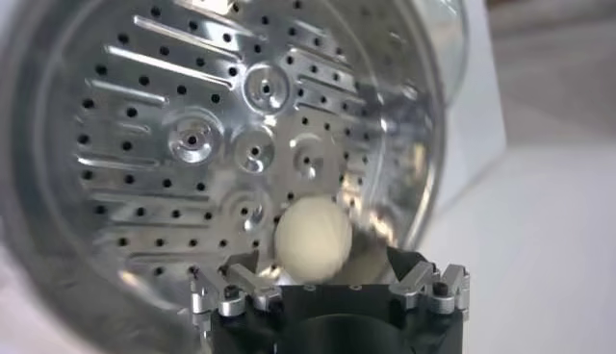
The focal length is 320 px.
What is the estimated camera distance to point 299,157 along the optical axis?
28.7cm

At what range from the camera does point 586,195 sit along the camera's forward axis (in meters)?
0.571

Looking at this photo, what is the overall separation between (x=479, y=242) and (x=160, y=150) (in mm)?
548

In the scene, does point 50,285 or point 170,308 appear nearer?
point 50,285

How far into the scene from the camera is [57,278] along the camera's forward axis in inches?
7.46

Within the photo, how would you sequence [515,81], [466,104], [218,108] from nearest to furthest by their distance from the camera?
1. [218,108]
2. [466,104]
3. [515,81]

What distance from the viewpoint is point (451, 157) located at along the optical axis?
60.4 centimetres

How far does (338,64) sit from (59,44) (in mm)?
204

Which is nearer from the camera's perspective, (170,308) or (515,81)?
(170,308)

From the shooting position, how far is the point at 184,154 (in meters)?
0.235

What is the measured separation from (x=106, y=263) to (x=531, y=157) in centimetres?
81.8

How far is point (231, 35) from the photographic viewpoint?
0.784 ft

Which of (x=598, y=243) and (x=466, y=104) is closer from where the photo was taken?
(x=598, y=243)

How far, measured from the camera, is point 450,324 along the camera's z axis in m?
0.141

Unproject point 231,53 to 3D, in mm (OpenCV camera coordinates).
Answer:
(-61, -97, 241)

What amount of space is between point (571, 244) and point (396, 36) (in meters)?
0.469

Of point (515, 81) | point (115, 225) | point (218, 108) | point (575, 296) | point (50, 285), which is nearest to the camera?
point (50, 285)

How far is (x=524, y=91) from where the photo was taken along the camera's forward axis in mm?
744

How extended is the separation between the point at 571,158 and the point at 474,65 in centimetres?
30.2

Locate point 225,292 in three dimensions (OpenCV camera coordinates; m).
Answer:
(-0.040, 0.053, 0.150)

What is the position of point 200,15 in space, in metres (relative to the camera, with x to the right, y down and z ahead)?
(-0.079, -0.117, 0.225)

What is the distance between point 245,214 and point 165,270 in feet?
0.242

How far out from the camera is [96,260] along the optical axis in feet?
0.706
